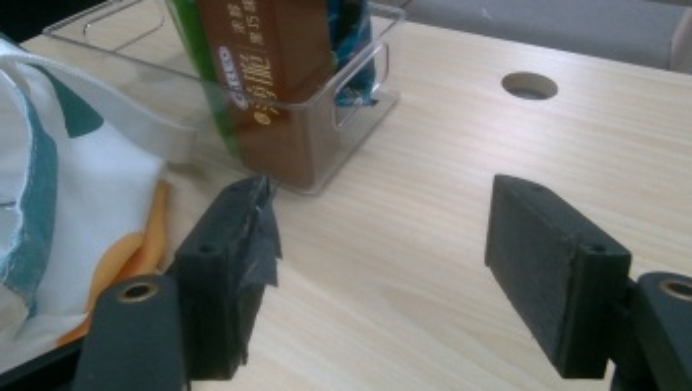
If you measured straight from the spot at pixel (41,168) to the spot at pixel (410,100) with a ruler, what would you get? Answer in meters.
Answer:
roughly 0.292 meters
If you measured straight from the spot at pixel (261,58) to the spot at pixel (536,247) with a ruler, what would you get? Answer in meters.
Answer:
roughly 0.198 meters
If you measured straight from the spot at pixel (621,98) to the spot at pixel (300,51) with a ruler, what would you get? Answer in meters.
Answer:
roughly 0.303 meters
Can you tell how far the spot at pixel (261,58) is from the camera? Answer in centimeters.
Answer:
roughly 24.1 centimeters
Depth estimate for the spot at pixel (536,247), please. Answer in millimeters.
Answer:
roughly 82 millimeters
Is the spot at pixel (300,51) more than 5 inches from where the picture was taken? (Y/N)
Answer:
Y
